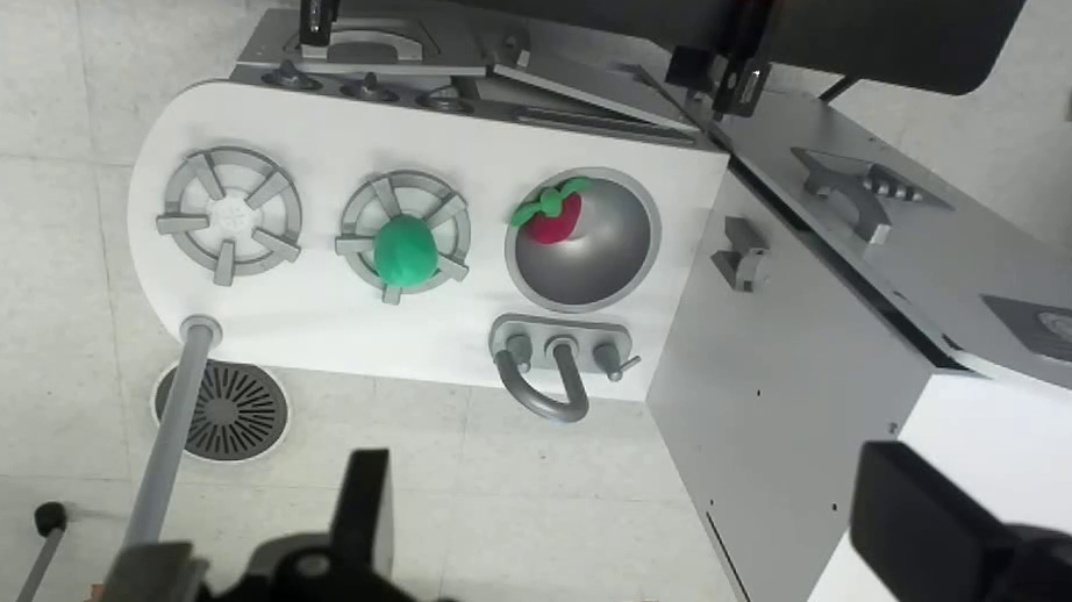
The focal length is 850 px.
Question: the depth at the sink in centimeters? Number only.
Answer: 91

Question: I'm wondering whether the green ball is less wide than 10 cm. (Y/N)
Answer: Y.

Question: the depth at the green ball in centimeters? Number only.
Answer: 82

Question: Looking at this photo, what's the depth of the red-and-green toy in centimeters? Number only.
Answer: 88

